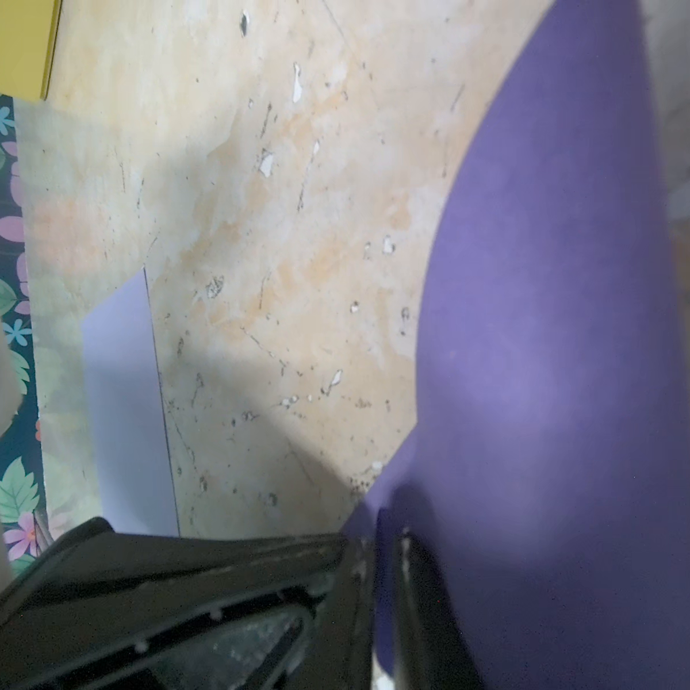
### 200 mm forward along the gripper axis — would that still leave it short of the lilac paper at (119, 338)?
No

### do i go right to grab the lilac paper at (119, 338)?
No

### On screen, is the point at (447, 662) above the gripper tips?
No

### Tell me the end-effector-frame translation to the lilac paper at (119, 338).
Left by 159 mm, down by 21 mm, forward by 150 mm

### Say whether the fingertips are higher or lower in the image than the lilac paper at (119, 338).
Lower

